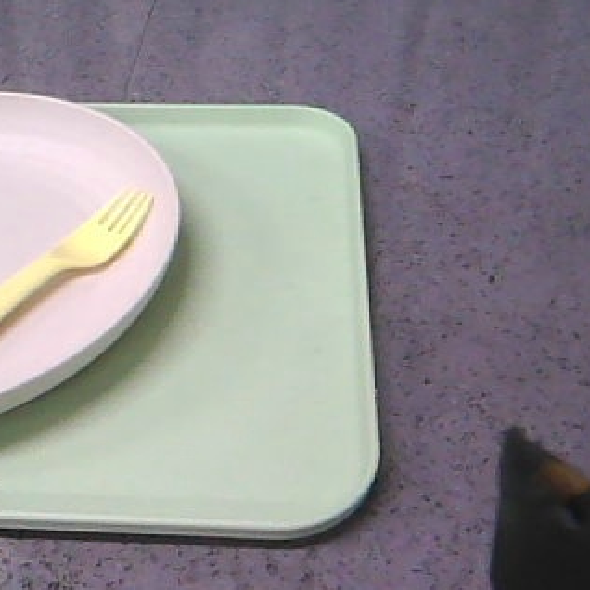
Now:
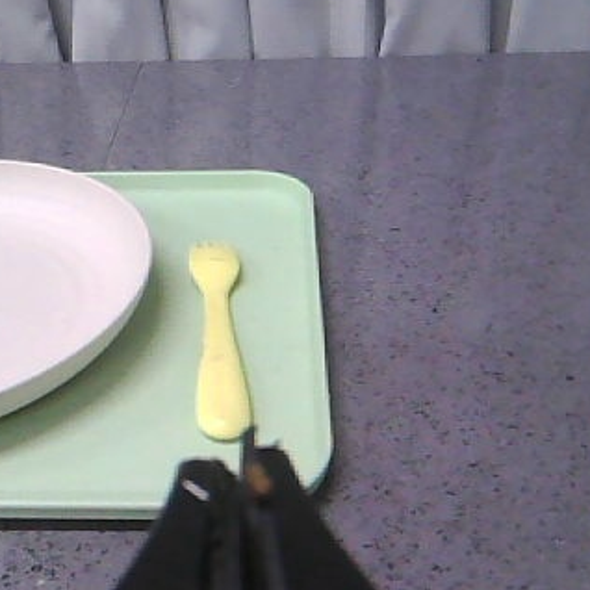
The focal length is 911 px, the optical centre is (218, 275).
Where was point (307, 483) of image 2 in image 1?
[351, 497]
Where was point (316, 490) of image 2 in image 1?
[361, 505]
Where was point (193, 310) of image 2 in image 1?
[225, 274]
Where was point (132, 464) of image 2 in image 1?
[158, 463]
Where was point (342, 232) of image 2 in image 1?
[388, 180]
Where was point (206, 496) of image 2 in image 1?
on the gripper
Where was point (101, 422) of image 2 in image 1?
[123, 409]
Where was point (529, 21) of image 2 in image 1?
out of view
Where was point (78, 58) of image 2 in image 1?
out of view
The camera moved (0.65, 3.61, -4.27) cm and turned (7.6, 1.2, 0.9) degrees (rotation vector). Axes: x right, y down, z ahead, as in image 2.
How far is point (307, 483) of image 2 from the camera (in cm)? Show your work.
In image 1: (351, 497)
Lens distortion: small
With the camera's turn undone = (351, 497) rotated by (-7.6, -1.2, -0.9) degrees = (341, 627)
Shift in y = 627 - 483 = 144 px
Pixels from centre = 627 - 275 = 352 px
Depth = (focal length * move down - pixels from centre * move ahead) / shift = (911 * 3.61 - 352 * (-4.27)) / 144 = (3288.71 - (-1503.04)) / 144 = 4791.75 / 144 = 33.3 cm
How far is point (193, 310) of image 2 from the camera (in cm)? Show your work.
In image 1: (225, 274)
Lens distortion: small
With the camera's turn undone = (225, 274) rotated by (-7.6, -1.2, -0.9) degrees = (207, 396)
Shift in y = 396 - 310 = 86 px
Pixels from centre = 396 - 275 = 121 px
Depth = (focal length * move down - pixels from centre * move ahead) / shift = (911 * 3.61 - 121 * (-4.27)) / 86 = (3288.71 - (-516.67)) / 86 = 3805.38 / 86 = 44.2 cm
